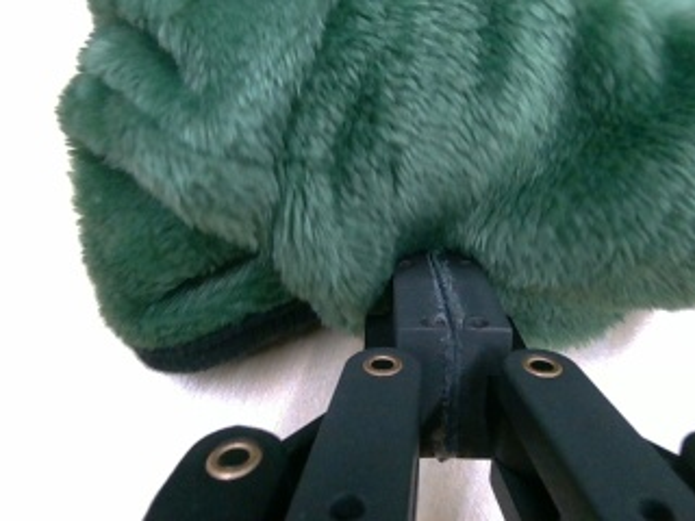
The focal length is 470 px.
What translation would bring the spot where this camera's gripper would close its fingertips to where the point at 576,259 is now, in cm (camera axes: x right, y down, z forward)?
(2.3, -0.8, -2.7)

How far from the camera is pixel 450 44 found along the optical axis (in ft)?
0.262

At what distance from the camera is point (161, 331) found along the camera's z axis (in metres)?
0.106

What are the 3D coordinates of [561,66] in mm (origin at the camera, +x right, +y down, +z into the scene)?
(38, -34, 79)

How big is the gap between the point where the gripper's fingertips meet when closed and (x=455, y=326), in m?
0.034

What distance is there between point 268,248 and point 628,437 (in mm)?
68

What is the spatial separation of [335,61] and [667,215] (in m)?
0.063

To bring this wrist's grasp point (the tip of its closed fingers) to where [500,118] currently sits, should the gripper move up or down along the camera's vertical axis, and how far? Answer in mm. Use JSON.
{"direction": "up", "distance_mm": 33}

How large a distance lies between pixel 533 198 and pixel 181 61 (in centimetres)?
6.9

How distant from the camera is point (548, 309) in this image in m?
0.103

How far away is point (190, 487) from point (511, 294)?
0.228 feet

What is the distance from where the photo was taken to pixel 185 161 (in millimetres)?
88

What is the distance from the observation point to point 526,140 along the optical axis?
82mm

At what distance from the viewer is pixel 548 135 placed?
0.082 meters

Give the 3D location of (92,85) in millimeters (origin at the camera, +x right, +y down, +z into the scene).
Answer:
(-49, -34, 95)

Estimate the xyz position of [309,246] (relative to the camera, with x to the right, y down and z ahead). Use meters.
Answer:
(-0.007, -0.003, 0.090)

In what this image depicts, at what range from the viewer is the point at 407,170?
8.5cm

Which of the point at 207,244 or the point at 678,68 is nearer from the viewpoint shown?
the point at 678,68

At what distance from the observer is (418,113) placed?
0.082 m

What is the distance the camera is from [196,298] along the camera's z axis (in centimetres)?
10.2

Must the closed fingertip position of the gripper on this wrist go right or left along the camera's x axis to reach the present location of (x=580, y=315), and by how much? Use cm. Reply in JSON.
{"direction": "right", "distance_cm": 3.6}

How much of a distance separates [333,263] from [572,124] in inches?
2.01
